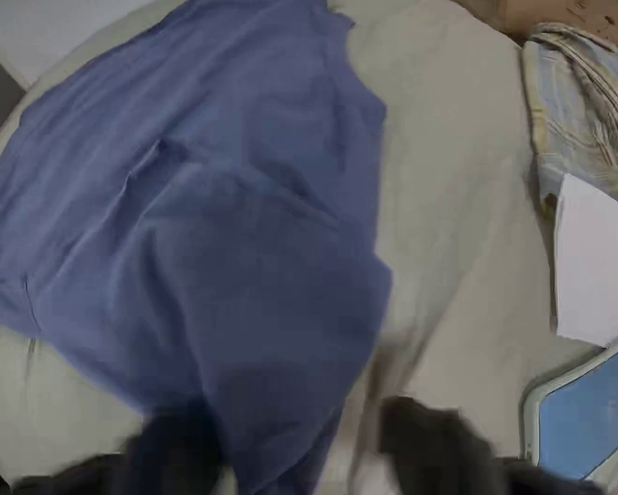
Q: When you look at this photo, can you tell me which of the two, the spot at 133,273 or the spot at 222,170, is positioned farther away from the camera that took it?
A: The spot at 222,170.
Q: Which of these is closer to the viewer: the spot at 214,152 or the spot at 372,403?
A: The spot at 372,403.
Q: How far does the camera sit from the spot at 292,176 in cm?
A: About 13.4 cm.
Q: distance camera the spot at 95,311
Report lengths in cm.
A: About 11.0 cm.
